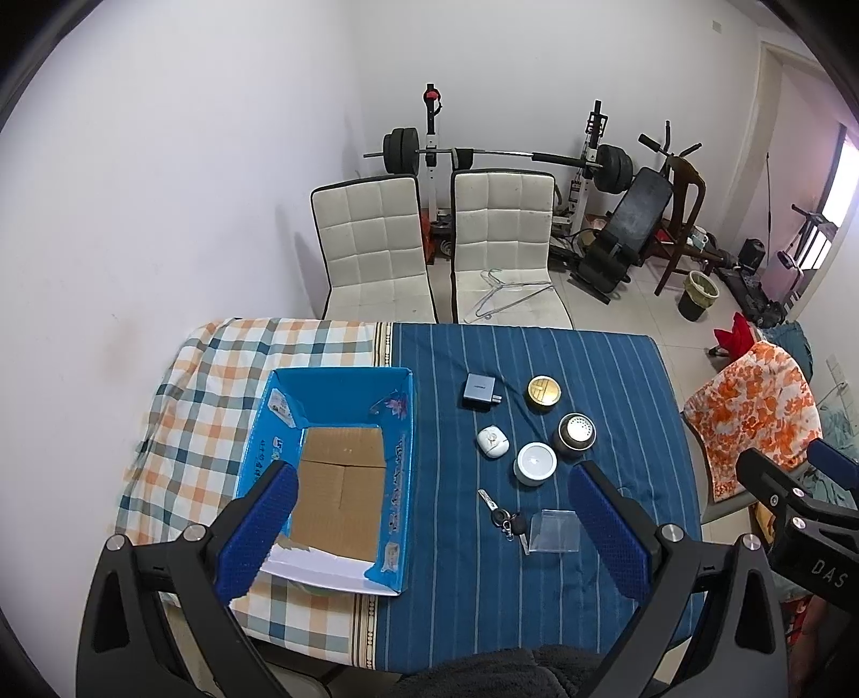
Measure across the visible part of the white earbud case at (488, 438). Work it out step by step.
Physical size: about 6.0 cm
Edges: (480, 430), (504, 454)
Size in pixels = sqrt((504 - 480)^2 + (454 - 430)^2) = 34 px
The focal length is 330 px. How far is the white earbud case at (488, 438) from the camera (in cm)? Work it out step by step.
Depth = focal length * physical size / size in pixels = 330 * 6.0 / 34 = 58.2 cm
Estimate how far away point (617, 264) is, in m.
1.66
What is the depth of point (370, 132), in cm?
185.8
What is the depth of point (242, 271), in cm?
91.4
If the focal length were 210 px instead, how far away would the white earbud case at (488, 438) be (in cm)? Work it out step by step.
Depth = focal length * physical size / size in pixels = 210 * 6.0 / 34 = 37.1 cm
